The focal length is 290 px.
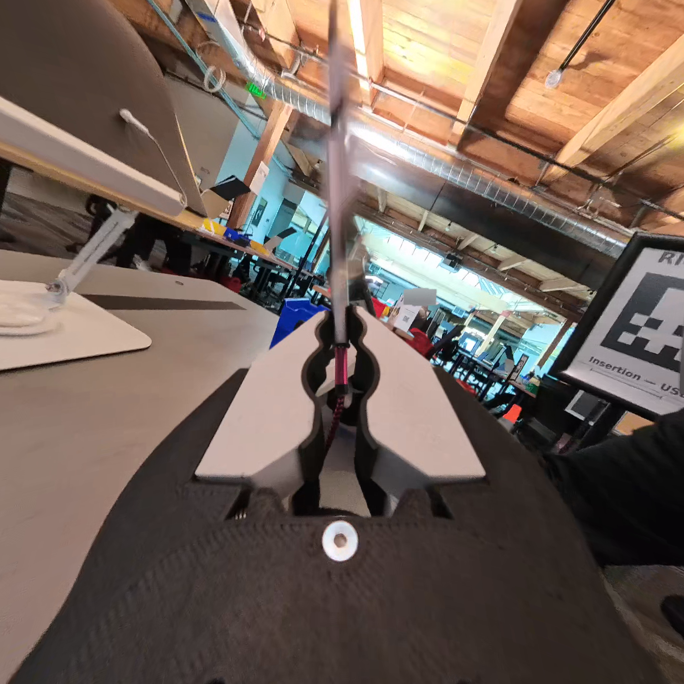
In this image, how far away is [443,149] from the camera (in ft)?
11.857

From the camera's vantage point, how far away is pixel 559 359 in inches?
23.27

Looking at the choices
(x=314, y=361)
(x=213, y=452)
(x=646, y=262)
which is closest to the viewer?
(x=213, y=452)

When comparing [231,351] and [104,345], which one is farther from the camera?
[231,351]

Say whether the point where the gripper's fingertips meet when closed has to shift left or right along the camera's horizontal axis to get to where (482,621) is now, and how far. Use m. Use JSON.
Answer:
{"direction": "right", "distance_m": 0.020}

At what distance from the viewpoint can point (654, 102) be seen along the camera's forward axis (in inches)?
83.22

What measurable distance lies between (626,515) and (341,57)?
46.9 cm

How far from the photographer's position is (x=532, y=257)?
4016mm

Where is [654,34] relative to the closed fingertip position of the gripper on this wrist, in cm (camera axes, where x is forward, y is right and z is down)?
(192.3, 226.3, -220.9)

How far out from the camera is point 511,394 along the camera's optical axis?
4106mm

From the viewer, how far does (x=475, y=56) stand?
9.496 ft

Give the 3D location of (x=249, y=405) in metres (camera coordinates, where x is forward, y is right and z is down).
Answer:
(0.080, -0.026, 0.018)

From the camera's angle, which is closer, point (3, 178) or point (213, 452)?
point (213, 452)

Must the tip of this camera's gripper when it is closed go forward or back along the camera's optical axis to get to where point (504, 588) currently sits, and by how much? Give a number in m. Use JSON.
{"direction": "back", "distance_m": 0.108}

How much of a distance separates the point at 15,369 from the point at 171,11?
20.442ft

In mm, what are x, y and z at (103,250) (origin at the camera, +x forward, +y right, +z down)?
(320, -265, -102)

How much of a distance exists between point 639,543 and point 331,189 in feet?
1.506

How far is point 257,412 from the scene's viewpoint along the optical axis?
79 millimetres

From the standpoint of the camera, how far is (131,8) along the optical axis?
400.4cm

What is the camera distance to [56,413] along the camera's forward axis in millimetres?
209

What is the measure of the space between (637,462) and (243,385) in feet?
1.436

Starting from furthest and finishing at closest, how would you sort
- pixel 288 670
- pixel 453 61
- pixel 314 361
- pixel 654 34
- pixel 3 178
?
pixel 453 61 > pixel 654 34 > pixel 3 178 > pixel 314 361 > pixel 288 670

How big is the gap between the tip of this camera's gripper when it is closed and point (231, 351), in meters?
0.355

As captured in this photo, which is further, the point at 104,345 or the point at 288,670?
the point at 104,345

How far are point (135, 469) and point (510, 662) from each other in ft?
0.773

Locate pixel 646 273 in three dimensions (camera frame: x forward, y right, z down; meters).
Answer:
(0.525, 0.558, -0.125)

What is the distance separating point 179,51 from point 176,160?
6549 mm
